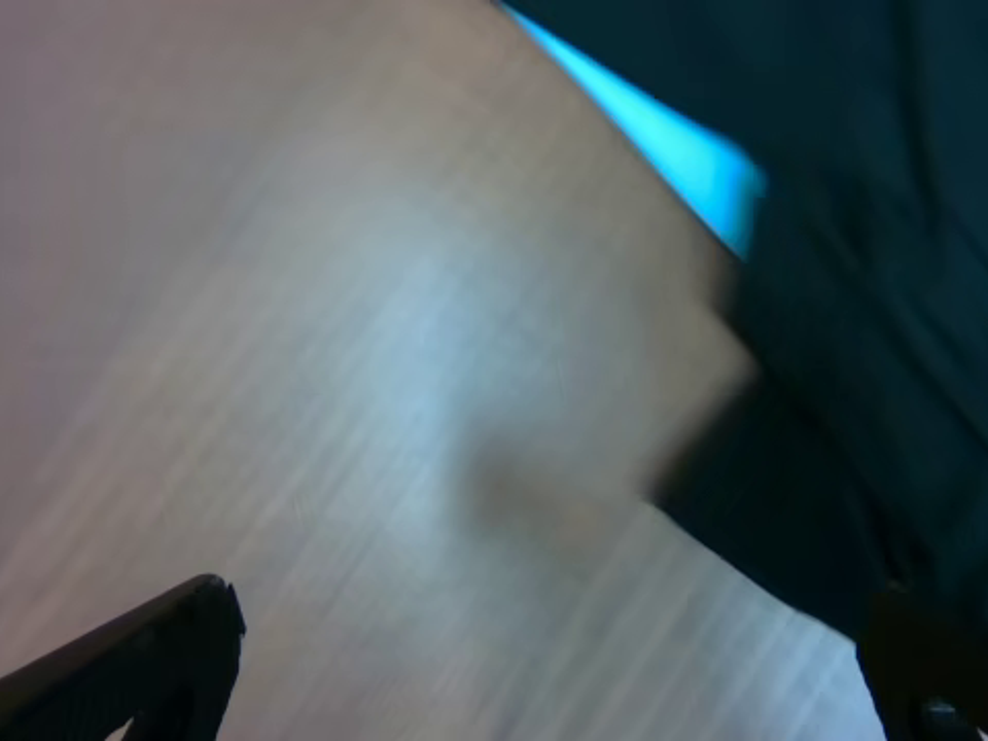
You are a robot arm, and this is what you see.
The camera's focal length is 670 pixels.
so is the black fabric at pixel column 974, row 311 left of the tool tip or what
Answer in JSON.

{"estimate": false}

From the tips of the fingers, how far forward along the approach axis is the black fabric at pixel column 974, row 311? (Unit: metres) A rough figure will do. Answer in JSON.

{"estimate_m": 0.13}

